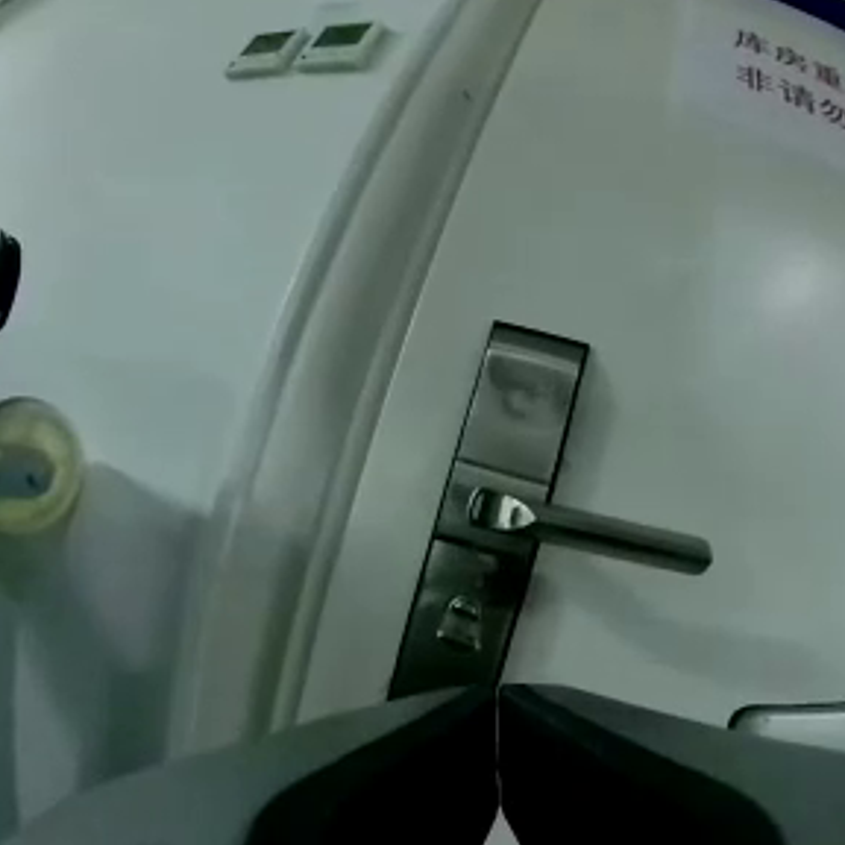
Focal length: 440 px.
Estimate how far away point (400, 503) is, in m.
0.29
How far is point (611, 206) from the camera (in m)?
0.31
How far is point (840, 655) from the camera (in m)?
0.26
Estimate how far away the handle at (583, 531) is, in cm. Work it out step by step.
Real size: about 13.2 cm
Endpoints: (467, 504), (710, 561)
Size in the image = sqrt((710 - 467)^2 + (561 - 504)^2) = 250 px
Distance from the camera = focal length * real size / size in the image = 440 * 13.2 / 250 = 23.2 cm
